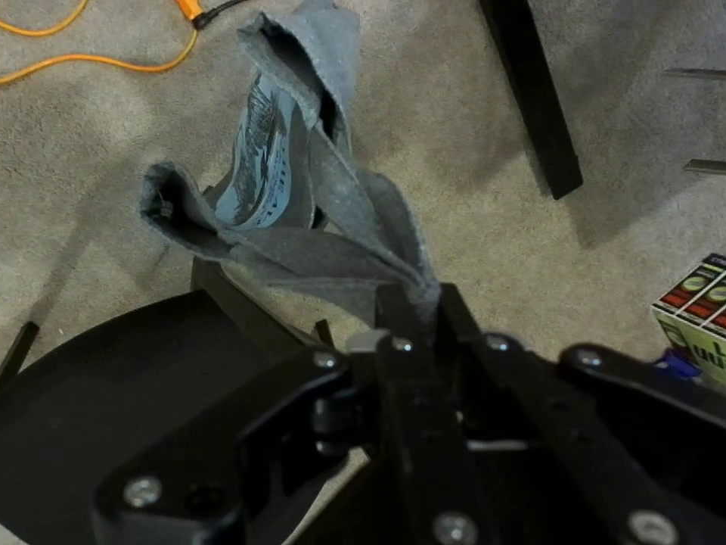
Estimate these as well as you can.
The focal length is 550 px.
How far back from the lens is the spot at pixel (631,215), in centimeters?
148 centimeters.
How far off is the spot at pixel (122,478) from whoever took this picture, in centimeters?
8 centimeters.
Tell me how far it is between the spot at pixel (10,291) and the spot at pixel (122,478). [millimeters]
1182 millimeters.
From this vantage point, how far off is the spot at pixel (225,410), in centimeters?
10 centimeters.
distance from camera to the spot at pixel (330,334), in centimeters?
126 centimeters.
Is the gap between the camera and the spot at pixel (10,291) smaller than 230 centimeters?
Yep.
